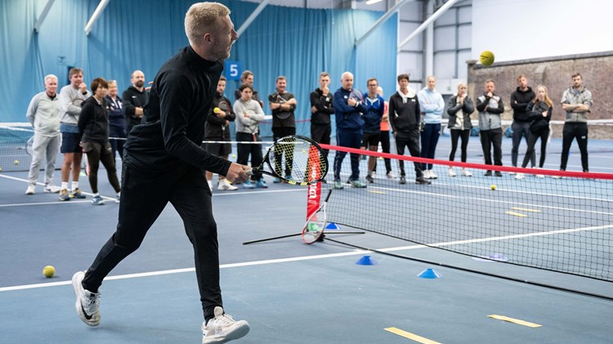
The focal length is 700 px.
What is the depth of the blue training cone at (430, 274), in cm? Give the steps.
Endpoints: (417, 275), (441, 275)
Physical size ≈ 17.8 cm
Size in the image = 441 − 417 = 24 px
Depth = focal length × physical size / size in the image = 700 × 17.8 / 24 = 519.2 cm
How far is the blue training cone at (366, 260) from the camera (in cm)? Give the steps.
Endpoints: (355, 262), (375, 262)
Physical size ≈ 15.8 cm
Size in the image = 375 − 355 = 20 px
Depth = focal length × physical size / size in the image = 700 × 15.8 / 20 = 553.0 cm
